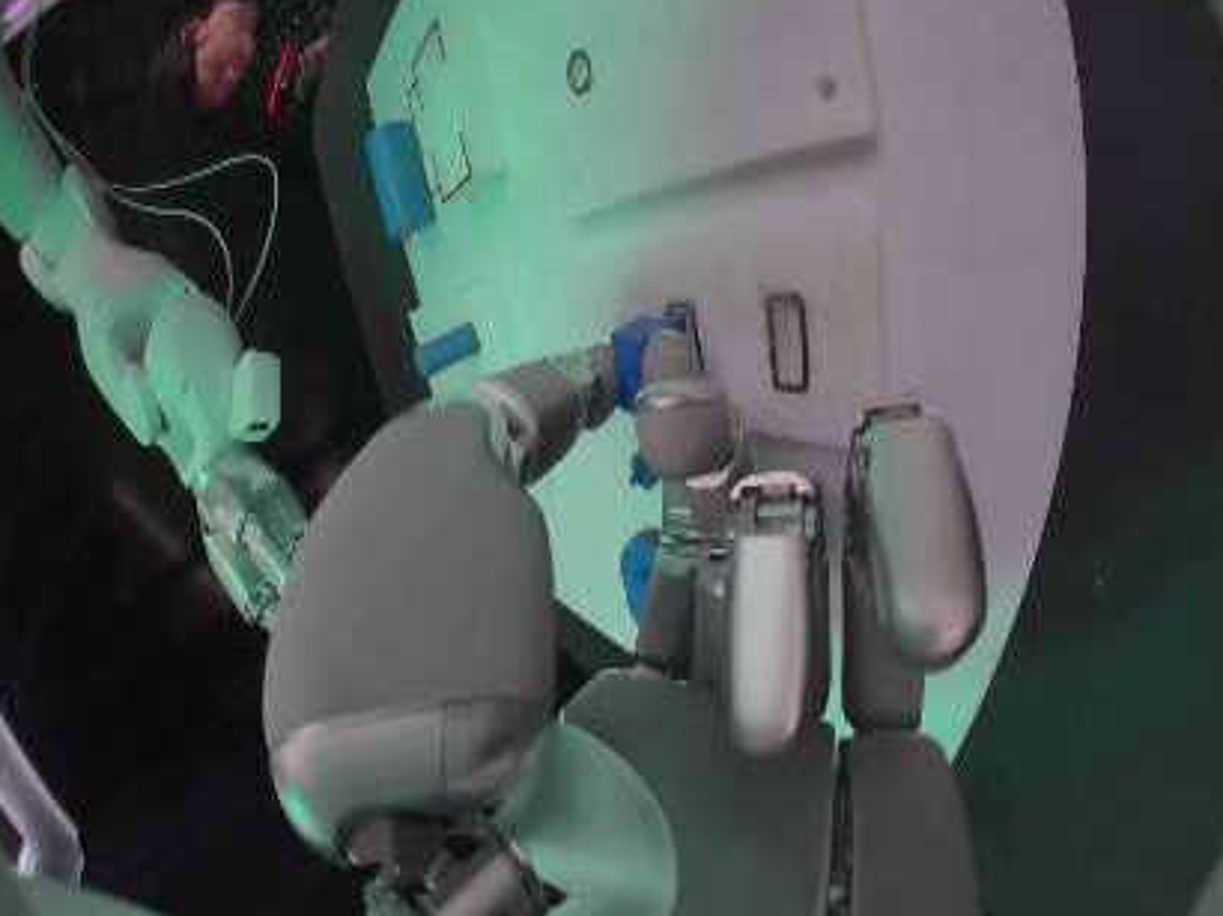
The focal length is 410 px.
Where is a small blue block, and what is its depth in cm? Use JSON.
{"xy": [392, 156], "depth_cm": 21.2}
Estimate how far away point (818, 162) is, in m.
0.089
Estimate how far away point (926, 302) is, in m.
0.082
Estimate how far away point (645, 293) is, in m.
0.142
